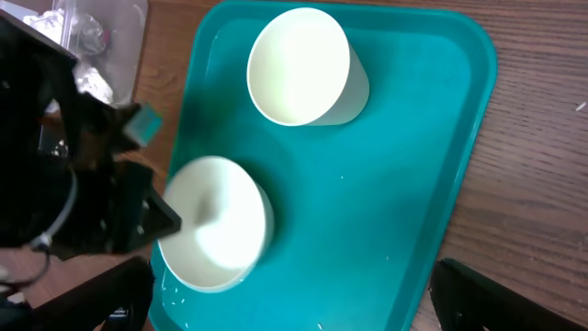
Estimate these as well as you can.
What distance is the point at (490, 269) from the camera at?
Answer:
21.5 cm
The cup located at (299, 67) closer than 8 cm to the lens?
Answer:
no
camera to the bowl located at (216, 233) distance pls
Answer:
31.5 cm
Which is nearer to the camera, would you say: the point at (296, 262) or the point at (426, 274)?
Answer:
the point at (426, 274)
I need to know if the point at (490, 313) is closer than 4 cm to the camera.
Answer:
no
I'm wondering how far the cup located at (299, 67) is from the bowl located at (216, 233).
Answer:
20.0 cm
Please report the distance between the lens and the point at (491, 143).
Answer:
21.4 cm
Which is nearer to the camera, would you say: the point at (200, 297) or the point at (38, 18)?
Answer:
the point at (200, 297)
